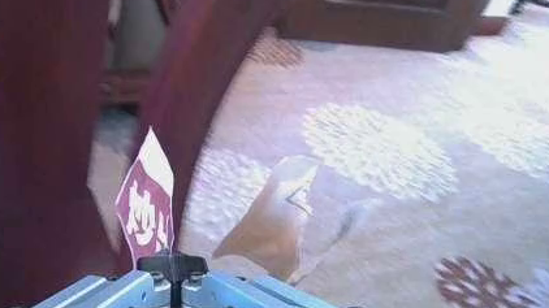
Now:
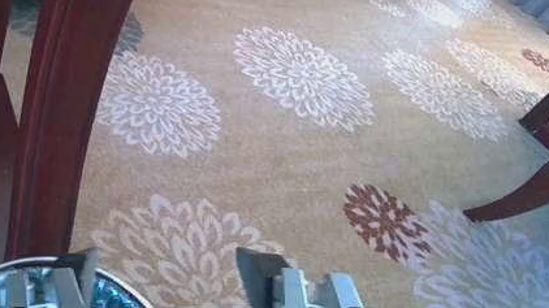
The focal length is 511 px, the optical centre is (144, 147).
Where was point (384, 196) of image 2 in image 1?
[480, 269]
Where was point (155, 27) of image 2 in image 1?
[223, 120]
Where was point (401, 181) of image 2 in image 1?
[498, 250]
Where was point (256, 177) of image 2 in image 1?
[340, 261]
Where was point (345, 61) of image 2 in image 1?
[419, 127]
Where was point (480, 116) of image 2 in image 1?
out of view
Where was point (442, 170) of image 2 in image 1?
[544, 233]
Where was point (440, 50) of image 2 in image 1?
[522, 99]
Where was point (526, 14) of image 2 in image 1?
out of view
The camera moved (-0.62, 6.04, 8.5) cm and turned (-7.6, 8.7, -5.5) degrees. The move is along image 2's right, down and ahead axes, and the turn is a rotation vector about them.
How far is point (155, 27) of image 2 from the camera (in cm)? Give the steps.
Match in image 1: (223, 120)
Lens distortion: small
Without the rotation = (223, 120) rotated by (7.6, -8.7, 5.5) degrees = (151, 56)
Shift in y = 56 - 27 = 29 px
Pixels from centre = 56 - 147 = -91 px
Depth = (focal length · move down - pixels from centre · move ahead) / shift = (511 · 6.04 - (-91) · 8.5) / 29 = (3086.44 - (-773.5)) / 29 = 3859.94 / 29 = 133.1 cm
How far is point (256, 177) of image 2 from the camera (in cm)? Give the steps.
Match in image 1: (340, 261)
Lens distortion: small
Without the rotation = (340, 261) rotated by (7.6, -8.7, 5.5) degrees = (244, 202)
Shift in y = 202 - 177 = 25 px
Pixels from centre = 202 - 147 = 55 px
Depth = (focal length · move down - pixels from centre · move ahead) / shift = (511 · 6.04 - 55 · 8.5) / 25 = (3086.44 - 467.5) / 25 = 2618.94 / 25 = 104.8 cm
